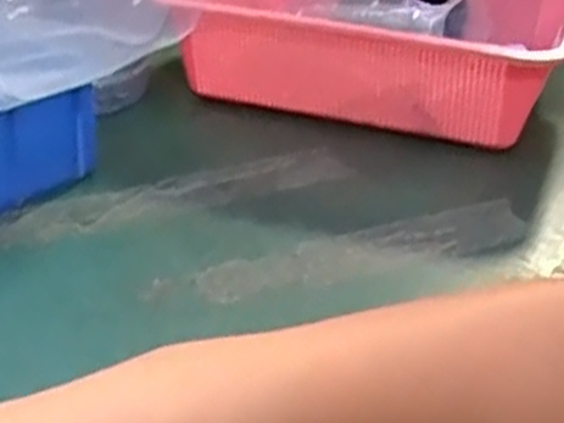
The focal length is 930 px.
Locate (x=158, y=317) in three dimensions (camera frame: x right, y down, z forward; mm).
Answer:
(-58, 50, 443)

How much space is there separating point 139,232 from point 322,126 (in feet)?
0.596

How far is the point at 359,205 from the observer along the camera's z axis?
0.544 meters

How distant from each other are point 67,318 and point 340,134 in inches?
10.24

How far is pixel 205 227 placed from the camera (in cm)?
51.6

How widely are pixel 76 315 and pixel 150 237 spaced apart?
79mm

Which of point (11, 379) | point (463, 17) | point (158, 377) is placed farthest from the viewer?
point (463, 17)

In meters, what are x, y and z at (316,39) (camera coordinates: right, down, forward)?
(0.022, -0.111, 0.596)

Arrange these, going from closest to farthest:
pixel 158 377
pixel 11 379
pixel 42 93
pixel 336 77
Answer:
pixel 158 377, pixel 11 379, pixel 42 93, pixel 336 77

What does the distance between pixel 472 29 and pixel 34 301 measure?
1.415 ft

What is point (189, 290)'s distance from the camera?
466 mm

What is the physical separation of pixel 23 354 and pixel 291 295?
132mm

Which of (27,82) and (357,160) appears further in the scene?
(357,160)

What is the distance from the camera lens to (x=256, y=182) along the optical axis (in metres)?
0.561

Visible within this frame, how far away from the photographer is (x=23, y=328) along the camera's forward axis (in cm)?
43.1

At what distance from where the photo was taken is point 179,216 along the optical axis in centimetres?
52.5

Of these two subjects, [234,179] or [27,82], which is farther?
[234,179]

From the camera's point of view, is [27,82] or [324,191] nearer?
[27,82]

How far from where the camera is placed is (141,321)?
1.430 ft

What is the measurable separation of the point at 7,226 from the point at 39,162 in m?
0.041

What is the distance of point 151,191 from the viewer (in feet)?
1.788

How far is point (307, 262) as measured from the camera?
49.1 centimetres

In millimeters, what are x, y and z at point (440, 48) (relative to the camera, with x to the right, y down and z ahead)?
(98, -101, 567)
